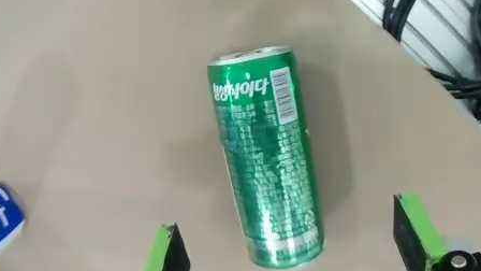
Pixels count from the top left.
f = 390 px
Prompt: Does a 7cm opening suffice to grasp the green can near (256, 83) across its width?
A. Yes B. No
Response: A

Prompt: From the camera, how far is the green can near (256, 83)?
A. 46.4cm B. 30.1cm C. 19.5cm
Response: C

